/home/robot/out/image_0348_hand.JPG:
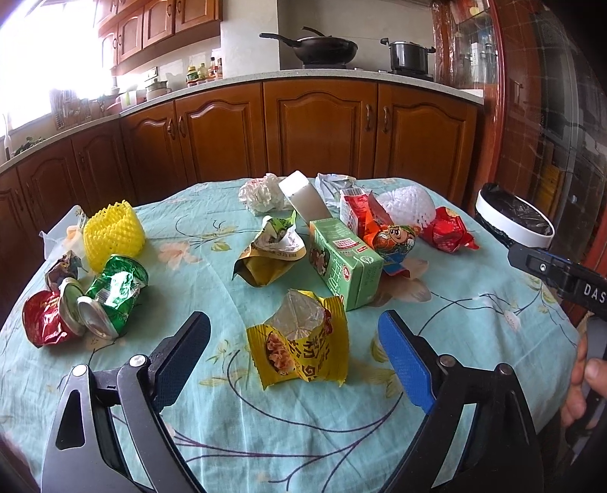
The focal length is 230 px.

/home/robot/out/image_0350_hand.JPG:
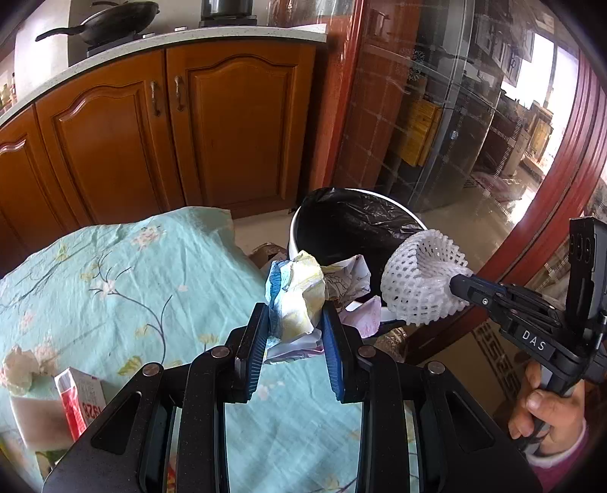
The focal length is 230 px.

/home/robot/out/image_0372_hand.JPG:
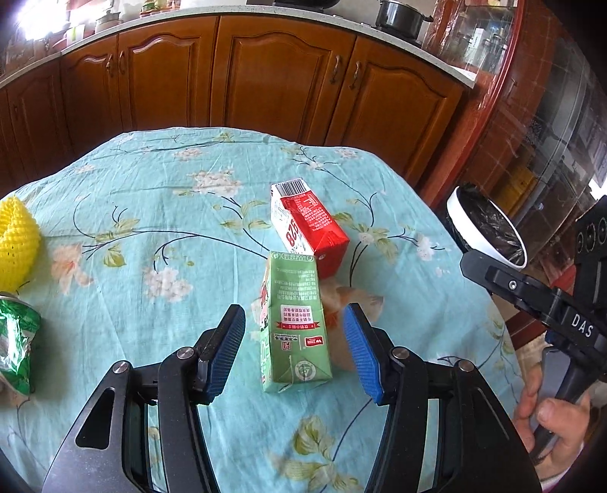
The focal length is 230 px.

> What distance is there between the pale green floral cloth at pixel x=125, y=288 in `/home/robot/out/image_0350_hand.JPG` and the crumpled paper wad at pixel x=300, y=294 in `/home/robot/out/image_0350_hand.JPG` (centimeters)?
23.9
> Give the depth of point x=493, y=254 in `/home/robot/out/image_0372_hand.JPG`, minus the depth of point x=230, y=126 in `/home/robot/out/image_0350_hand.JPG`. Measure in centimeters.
-39.2
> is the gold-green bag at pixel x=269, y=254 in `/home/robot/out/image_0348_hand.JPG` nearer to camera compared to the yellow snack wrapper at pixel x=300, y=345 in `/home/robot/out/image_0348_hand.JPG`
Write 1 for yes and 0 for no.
0
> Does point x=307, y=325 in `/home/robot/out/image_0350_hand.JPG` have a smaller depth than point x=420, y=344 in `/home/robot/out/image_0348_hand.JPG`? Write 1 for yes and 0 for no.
0
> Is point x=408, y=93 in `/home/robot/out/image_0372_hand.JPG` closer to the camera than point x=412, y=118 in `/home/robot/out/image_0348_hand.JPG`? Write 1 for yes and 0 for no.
1
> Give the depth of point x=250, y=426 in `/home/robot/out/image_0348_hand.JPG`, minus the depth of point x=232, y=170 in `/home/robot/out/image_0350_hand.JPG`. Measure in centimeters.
-65.6
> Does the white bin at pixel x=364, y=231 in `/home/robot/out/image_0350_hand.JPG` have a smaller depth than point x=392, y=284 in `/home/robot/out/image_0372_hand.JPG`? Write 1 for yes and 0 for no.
0
